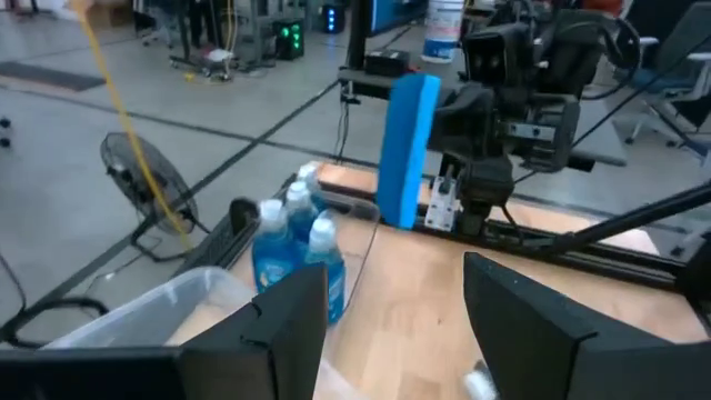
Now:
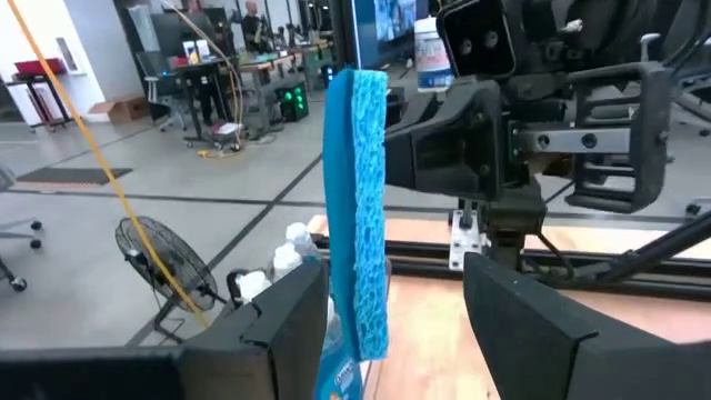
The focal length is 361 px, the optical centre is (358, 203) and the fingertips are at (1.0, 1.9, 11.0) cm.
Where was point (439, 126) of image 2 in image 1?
[455, 111]
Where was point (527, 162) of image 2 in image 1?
[503, 142]
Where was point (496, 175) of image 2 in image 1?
[483, 146]
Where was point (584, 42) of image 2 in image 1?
[555, 72]
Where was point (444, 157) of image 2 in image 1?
[455, 129]
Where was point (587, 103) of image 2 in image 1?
[541, 111]
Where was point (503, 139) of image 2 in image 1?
[491, 125]
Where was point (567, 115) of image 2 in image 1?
[528, 116]
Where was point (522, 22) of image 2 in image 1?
[515, 55]
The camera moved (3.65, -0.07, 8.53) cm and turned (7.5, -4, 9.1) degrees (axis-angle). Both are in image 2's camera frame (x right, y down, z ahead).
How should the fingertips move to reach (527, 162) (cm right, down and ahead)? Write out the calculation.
Match in image 1: (503, 142)
Lens distortion: small
Without the rotation = (503, 142) rotated by (-7.5, 4, -9.1) degrees = (522, 164)
Disparity in x = 522 − 527 = -5 px, too small to triangulate
Estimated depth ≈ 19.3 cm
Right of the camera = (x − centre x) × depth ÷ focal length = (527 − 358) × 19.3 ÷ 361 = 9.0 cm
Down from the camera = (y − centre y) × depth ÷ focal length = (162 − 203) × 19.3 ÷ 361 = -2.2 cm
Offset = (right, down, depth) − fingertips = (9.0, -2.2, 19.3) − (1.0, 1.9, 11.0) = (8.0, -4.1, 8.3) cm
Would the fingertips close on that exact spot? no
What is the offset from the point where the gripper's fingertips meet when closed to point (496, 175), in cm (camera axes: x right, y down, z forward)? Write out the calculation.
Match in image 1: (483, 146)
Lens distortion: small
Without the rotation = (483, 146) rotated by (-7.5, 4, -9.1) degrees = (503, 172)
Disparity in x = 503 − 496 = 7 px, too small to triangulate
Estimated depth ≈ 18.1 cm
Right of the camera = (x − centre x) × depth ÷ focal length = (496 − 358) × 18.1 ÷ 361 = 6.9 cm
Down from the camera = (y − centre y) × depth ÷ focal length = (175 − 203) × 18.1 ÷ 361 = -1.4 cm
Offset = (right, down, depth) − fingertips = (6.9, -1.4, 18.1) − (1.0, 1.9, 11.0) = (5.9, -3.3, 7.1) cm
Would the fingertips close on that exact spot? no
